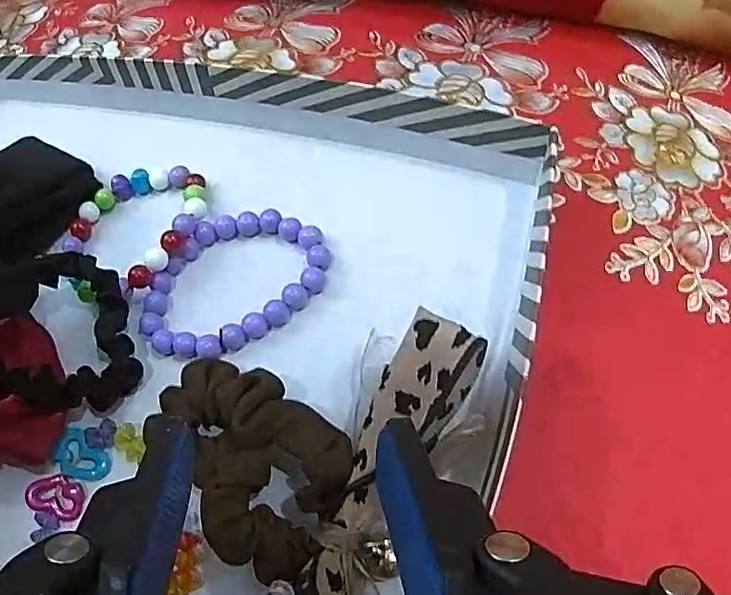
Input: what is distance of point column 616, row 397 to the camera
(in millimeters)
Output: Roughly 199 mm.
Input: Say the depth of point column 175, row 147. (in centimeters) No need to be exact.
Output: Roughly 25 cm.
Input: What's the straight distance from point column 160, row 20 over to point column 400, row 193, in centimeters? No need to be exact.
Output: Roughly 19 cm.
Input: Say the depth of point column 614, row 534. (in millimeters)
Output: Roughly 178 mm.
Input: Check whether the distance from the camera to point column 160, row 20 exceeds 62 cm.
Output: No.
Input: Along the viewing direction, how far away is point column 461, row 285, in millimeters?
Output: Roughly 218 mm.
